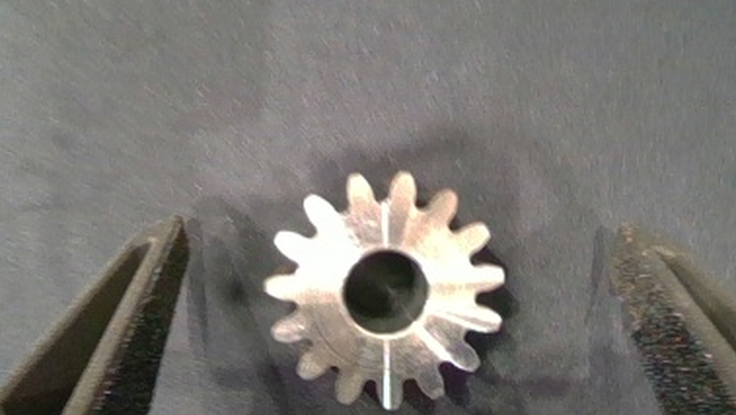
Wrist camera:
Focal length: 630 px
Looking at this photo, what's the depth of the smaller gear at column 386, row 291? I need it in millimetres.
126 mm.
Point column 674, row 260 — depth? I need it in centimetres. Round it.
11 cm.
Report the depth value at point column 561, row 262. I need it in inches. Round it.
6 in.
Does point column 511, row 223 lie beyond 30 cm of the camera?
No.
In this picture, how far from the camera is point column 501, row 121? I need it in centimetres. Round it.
14 cm.
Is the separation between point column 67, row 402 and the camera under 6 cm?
No.
